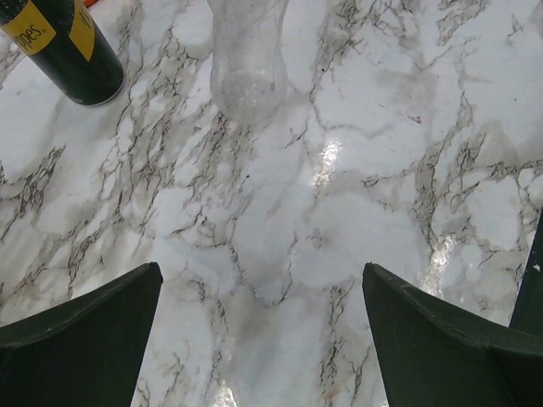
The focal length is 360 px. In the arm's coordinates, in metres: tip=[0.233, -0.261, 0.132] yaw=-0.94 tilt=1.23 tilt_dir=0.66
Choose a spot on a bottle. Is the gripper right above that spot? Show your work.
Bottle: at (57, 32)
Going straight down, the gripper lands at: (281, 310)
Offset right in the image ≈ -0.146 m
Offset up in the image ≈ 0.180 m
Image right, in the arm's axes = (cos(yaw), sin(yaw)) = (cos(-0.94), sin(-0.94)) = (0.590, -0.808)
Image up, in the arm's axes = (-sin(yaw), cos(yaw)) = (0.808, 0.590)
Move = offset right * image right + offset up * image up = -0.146 * (0.590, -0.808) + 0.180 * (0.808, 0.590) = (0.059, 0.224) m
Target = tip + move = (0.233, -0.261) + (0.059, 0.224) = (0.292, -0.037) m
Length of the move = sqrt(0.059^2 + 0.224^2) = 0.232 m
Lined up (within 0.02 m)? 0.232 >= 0.02, so no
